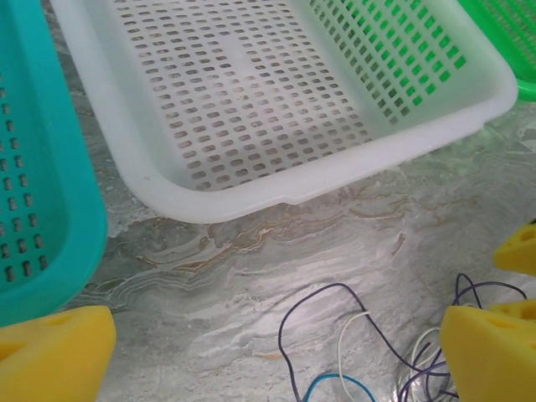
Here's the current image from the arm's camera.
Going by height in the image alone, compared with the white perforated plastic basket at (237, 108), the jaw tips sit lower.
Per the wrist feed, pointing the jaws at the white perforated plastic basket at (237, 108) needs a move up.
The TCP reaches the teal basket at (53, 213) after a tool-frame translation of 15 cm to the left, 3 cm down and 12 cm forward.
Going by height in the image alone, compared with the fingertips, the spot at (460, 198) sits higher.
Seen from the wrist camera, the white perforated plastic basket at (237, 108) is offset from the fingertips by 3 cm to the left.
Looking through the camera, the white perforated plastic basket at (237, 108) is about 28 cm away.
